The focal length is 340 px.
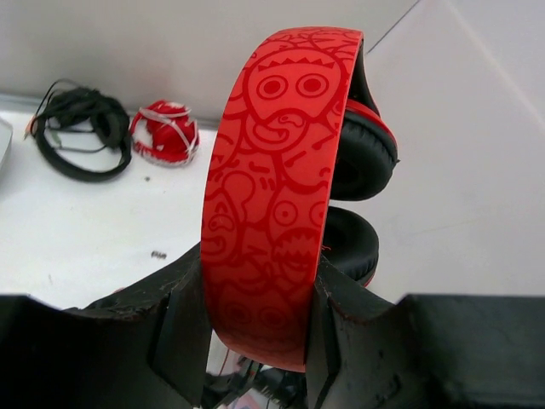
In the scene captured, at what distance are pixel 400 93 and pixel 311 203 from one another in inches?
33.86

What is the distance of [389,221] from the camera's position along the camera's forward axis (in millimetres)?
890

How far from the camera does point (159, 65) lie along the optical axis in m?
0.680

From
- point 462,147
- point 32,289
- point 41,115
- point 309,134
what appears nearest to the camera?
point 309,134

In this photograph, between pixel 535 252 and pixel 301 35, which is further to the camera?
pixel 535 252

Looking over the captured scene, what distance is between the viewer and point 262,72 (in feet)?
0.336

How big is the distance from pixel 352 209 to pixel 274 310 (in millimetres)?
896

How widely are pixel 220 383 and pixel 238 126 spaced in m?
0.385

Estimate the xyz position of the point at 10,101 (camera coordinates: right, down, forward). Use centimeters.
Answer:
(-47.2, -19.0, 59.6)

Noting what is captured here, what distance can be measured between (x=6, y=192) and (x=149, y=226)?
0.736ft

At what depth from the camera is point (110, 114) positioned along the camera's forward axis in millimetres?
618

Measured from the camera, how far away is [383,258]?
0.910 meters

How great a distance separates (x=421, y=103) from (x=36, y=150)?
0.819 meters

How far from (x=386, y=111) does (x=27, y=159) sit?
0.796 m

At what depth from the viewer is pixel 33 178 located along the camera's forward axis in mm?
547

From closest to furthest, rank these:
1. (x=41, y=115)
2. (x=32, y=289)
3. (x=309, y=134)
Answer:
(x=309, y=134), (x=32, y=289), (x=41, y=115)

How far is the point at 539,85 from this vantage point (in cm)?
64.2

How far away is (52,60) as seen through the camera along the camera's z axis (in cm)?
58.1

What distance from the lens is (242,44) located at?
71.2 cm

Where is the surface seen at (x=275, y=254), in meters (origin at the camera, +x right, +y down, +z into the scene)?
(0.001, 0.014, 0.099)

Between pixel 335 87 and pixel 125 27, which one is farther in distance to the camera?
pixel 125 27

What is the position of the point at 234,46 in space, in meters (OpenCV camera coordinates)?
(-0.081, -0.343, 0.709)

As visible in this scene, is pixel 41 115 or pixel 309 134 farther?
pixel 41 115
